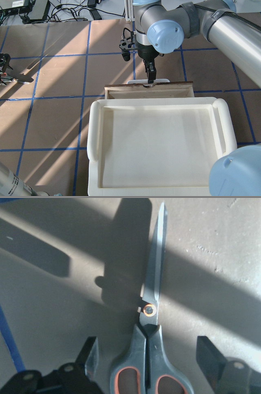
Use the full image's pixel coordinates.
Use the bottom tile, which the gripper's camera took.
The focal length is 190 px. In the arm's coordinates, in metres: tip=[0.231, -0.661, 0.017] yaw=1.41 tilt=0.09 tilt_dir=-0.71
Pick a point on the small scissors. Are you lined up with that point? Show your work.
Small scissors: pixel (151, 332)
Spot straight below the gripper: (147, 341)
Error right in the image ≈ 0.003 m
Error up in the image ≈ 0.006 m
Image right, in the arm's axes = (cos(yaw), sin(yaw)) = (cos(1.41), sin(1.41)) = (0.160, 0.987)
Image up, in the arm's axes = (-sin(yaw), cos(yaw)) = (-0.987, 0.160)
Move = error right × image right + error up × image up = 0.003 × (0.160, 0.987) + 0.006 × (-0.987, 0.160) = (-0.005, 0.004) m
Goal = tip + move = (0.231, -0.661) + (-0.005, 0.004) = (0.226, -0.657) m
Distance to move = √((-0.005)² + 0.004²) = 0.006 m
Lined up (within 0.02 m)? 0.006 < 0.02, so yes
